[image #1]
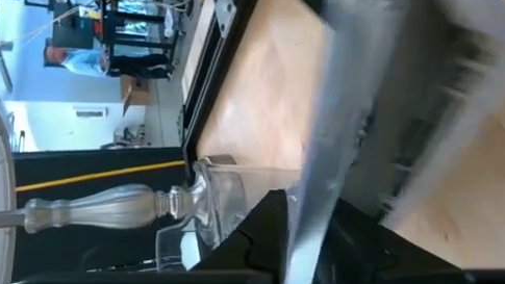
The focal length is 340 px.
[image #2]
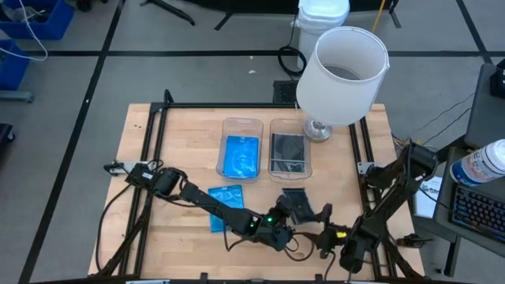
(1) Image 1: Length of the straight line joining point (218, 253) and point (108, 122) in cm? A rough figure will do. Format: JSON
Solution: {"result_cm": 362}
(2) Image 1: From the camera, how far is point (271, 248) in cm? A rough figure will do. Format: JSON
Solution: {"result_cm": 7}
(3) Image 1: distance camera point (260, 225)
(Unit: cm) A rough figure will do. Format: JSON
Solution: {"result_cm": 8}
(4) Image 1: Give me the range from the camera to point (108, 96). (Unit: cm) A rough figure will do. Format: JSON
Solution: {"result_cm": 328}
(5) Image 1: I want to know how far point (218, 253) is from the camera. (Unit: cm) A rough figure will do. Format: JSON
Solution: {"result_cm": 7}
